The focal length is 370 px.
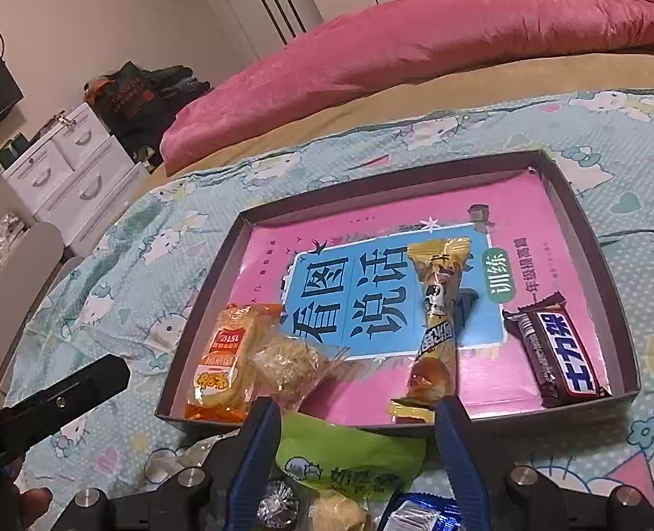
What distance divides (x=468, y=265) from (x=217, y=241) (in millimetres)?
280

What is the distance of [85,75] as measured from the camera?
61.30 inches

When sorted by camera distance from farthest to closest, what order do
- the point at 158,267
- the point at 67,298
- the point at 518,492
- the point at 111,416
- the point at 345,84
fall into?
the point at 345,84
the point at 67,298
the point at 158,267
the point at 111,416
the point at 518,492

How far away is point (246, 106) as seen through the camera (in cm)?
63.9

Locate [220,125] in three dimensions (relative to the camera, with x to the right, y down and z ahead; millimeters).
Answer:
(-204, -270, 654)

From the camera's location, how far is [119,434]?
0.276 meters

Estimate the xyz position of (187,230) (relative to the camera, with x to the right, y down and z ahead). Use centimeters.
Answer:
(-19.3, -5.1, 48.5)

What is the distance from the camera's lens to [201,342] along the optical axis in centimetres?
29.5

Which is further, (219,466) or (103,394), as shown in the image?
(103,394)

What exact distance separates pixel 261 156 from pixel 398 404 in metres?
0.453

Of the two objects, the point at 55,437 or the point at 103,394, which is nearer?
the point at 103,394

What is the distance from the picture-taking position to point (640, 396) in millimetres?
141

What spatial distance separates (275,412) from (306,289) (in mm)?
196

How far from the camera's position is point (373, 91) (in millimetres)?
574

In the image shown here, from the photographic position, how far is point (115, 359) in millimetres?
154

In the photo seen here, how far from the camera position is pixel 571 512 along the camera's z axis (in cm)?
5.5

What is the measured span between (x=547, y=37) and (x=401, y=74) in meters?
0.277

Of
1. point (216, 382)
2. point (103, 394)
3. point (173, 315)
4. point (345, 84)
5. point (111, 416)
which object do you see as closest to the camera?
point (103, 394)

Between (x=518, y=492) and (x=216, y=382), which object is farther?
(x=216, y=382)

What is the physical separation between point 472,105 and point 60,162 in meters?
1.495

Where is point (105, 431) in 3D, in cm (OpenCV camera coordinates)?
(-22.1, 15.3, 28.8)

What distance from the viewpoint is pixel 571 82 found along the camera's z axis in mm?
391

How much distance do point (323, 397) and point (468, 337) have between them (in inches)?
3.91
